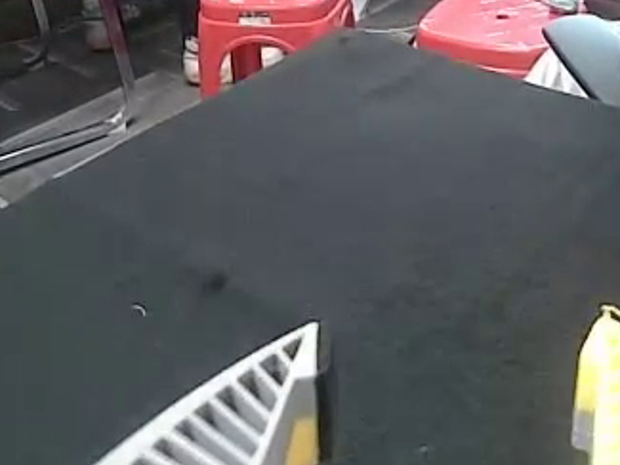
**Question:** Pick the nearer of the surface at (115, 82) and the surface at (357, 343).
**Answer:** The surface at (357, 343)

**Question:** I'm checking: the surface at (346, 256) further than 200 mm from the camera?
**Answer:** Yes

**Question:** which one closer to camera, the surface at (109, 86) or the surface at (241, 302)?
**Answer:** The surface at (241, 302)

